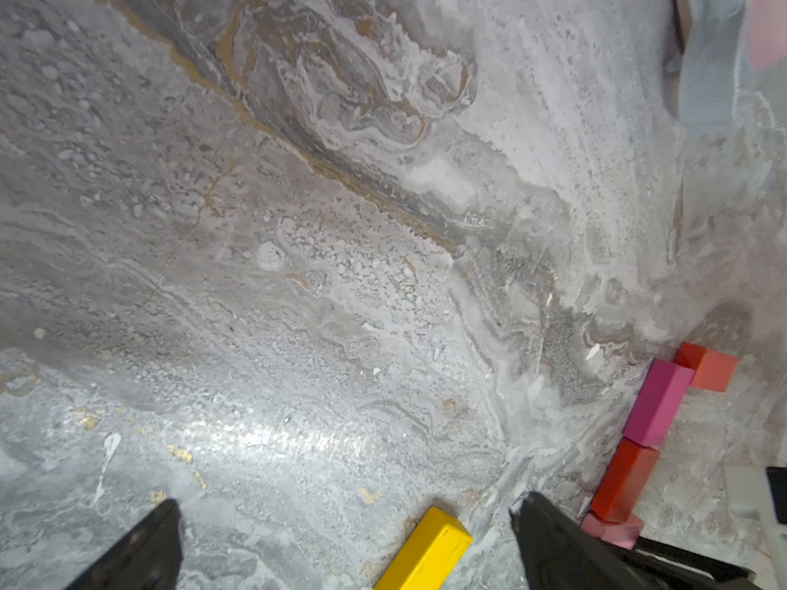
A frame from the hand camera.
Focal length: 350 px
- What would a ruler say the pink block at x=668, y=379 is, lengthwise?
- close to 0.060 metres
